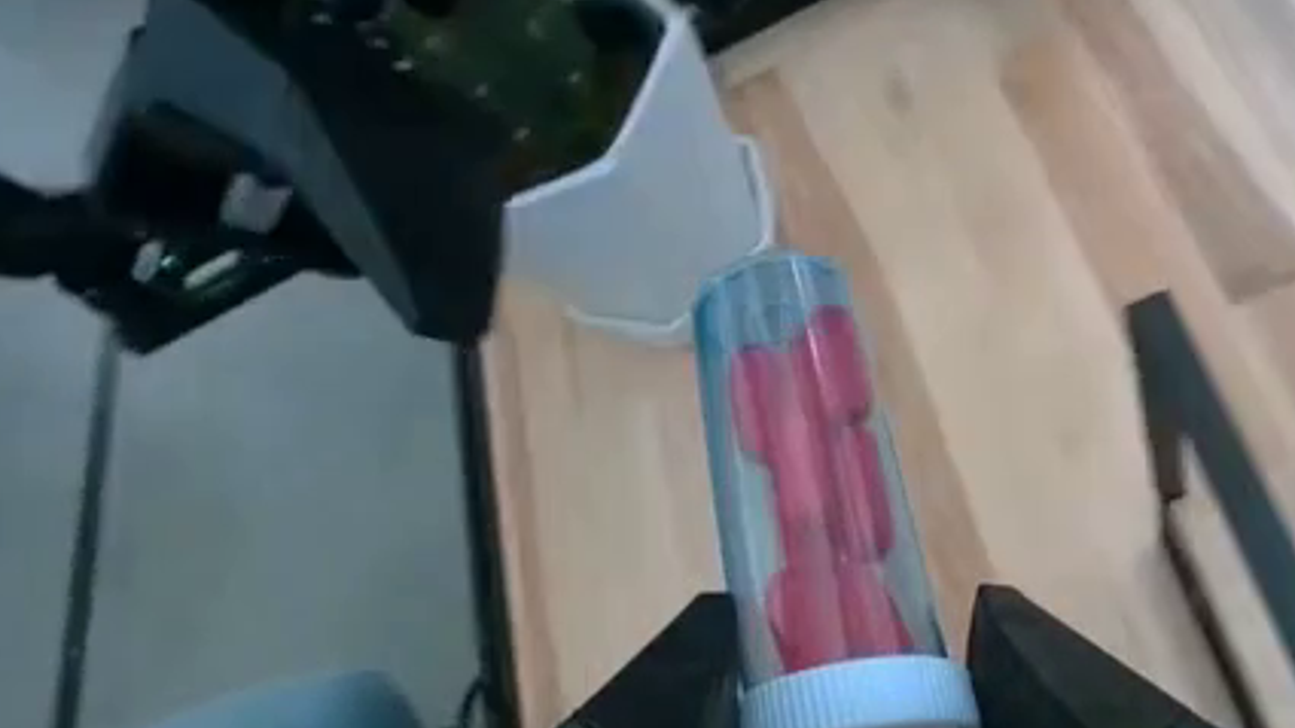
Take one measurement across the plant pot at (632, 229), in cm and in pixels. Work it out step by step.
Real span: about 14.5 cm
Opposite edges: (601, 328), (701, 50)
Apparent span = sqrt((701 - 601)^2 + (328 - 50)^2) = 295 px
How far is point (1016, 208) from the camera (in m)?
0.48
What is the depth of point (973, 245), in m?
0.48
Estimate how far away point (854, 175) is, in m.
0.52
